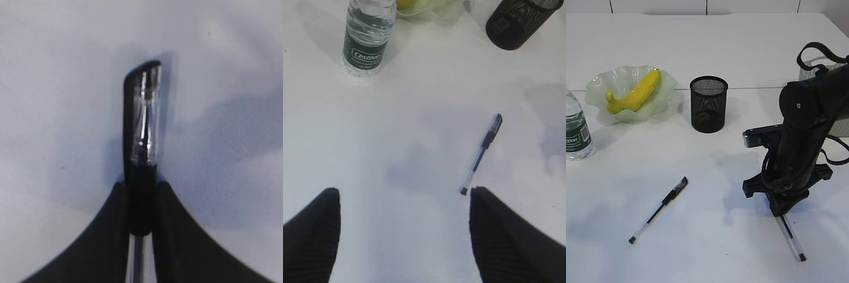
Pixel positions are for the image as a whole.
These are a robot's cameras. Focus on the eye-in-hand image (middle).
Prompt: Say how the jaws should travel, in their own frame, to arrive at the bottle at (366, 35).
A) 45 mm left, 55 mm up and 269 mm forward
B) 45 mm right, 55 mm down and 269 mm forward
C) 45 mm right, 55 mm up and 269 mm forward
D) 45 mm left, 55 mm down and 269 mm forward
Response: A) 45 mm left, 55 mm up and 269 mm forward

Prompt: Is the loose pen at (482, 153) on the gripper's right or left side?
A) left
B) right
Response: B) right

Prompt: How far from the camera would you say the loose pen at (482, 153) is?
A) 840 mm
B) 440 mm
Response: B) 440 mm

